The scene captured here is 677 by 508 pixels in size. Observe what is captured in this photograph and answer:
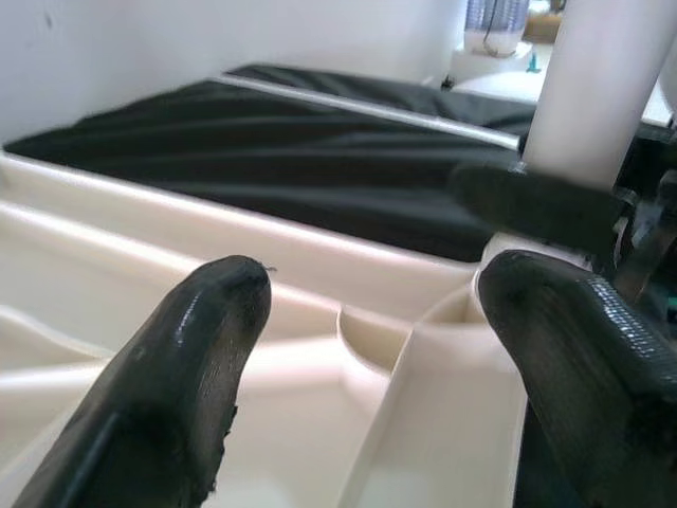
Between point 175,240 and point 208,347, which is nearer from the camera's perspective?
point 208,347

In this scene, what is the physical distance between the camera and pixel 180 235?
9.69 inches

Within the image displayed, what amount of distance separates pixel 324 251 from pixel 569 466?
16.8 centimetres

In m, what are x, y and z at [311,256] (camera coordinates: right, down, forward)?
(-0.014, 0.002, 0.225)

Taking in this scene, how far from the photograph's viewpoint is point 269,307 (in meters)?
0.10

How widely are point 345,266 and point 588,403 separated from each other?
0.516 ft

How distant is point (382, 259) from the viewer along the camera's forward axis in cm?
21.5

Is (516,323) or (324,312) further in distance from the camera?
(324,312)

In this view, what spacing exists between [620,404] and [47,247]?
28.0 cm

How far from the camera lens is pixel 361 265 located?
215mm

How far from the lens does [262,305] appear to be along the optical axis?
9.3cm

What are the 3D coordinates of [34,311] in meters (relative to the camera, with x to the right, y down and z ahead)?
(-0.145, 0.028, 0.203)

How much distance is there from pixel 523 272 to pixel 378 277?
0.13 metres

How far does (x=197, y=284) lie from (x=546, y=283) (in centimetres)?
6.2

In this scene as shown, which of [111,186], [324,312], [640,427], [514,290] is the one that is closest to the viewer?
[640,427]

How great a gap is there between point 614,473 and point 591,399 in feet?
0.03

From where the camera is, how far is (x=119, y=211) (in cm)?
26.4

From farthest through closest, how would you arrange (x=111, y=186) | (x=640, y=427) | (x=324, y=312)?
(x=111, y=186) → (x=324, y=312) → (x=640, y=427)

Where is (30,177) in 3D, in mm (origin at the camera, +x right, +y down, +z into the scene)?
(-212, -53, 292)

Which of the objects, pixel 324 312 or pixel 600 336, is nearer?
pixel 600 336

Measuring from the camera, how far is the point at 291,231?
0.23m

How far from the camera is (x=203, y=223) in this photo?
0.809ft

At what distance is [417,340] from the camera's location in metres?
0.18
